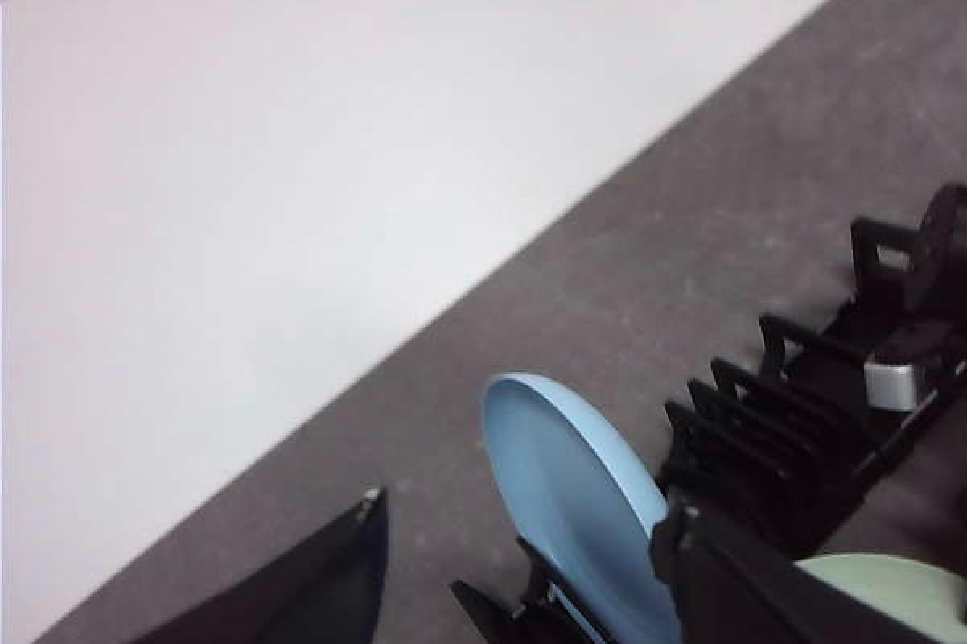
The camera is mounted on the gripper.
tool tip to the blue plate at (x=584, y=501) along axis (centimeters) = 30
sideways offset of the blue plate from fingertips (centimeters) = right 4
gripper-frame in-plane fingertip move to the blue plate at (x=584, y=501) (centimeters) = right 4, then down 17
